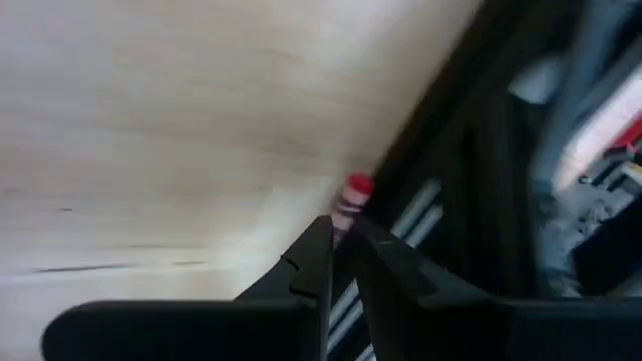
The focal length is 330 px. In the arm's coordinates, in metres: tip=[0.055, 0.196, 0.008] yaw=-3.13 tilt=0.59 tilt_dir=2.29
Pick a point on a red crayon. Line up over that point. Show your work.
Red crayon: at (353, 194)
Spot straight below the gripper: (333, 204)
Error right in the picture ≈ 0.006 m
Error up in the picture ≈ 0.005 m
Picture right, in the arm's axes = (cos(yaw), sin(yaw)) = (cos(-3.13), sin(-3.13)) = (-1.000, -0.012)
Picture up, in the arm's axes = (-sin(yaw), cos(yaw)) = (0.012, -1.000)
Move = error right · picture right + error up · picture up = 0.006 · (-1.000, -0.012) + 0.005 · (0.012, -1.000) = (-0.006, -0.005) m
Goal = tip + move = (0.055, 0.196) + (-0.006, -0.005) = (0.049, 0.191) m
Distance to move = √((-0.006)² + (-0.005)²) = 0.008 m
Already lined up (within 0.02 m)? 0.008 < 0.02, so yes
